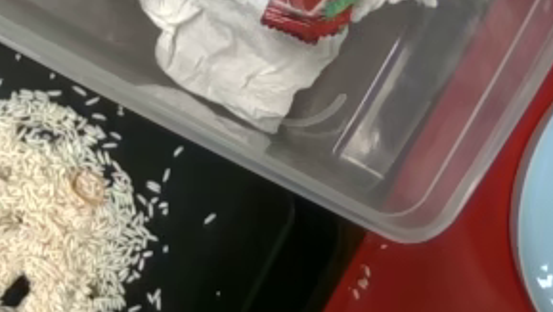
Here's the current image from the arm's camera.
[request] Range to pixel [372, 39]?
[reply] 301 millimetres
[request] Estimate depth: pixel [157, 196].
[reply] 294 millimetres
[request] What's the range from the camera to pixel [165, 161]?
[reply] 292 millimetres
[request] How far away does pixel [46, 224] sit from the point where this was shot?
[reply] 282 millimetres
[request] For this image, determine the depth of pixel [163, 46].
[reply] 272 millimetres
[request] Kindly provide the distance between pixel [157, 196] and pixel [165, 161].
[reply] 17 millimetres
